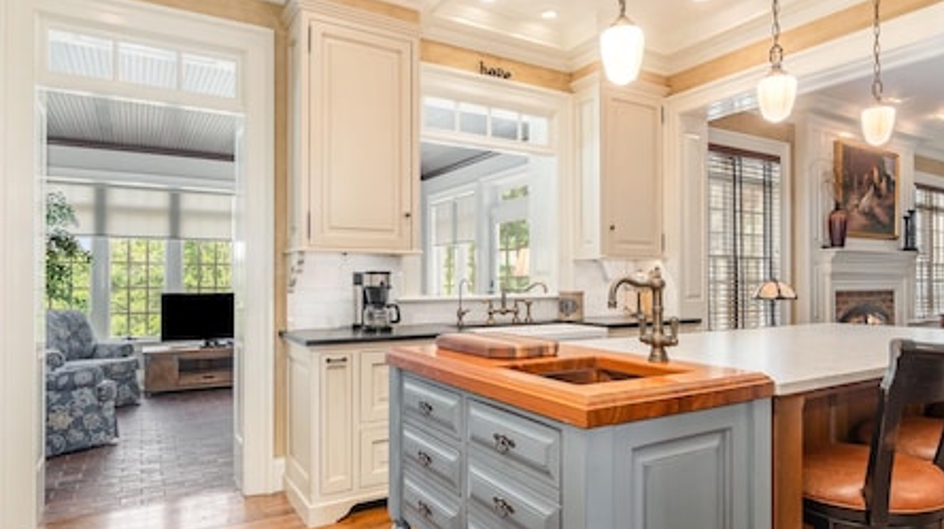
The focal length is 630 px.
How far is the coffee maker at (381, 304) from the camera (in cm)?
386.9
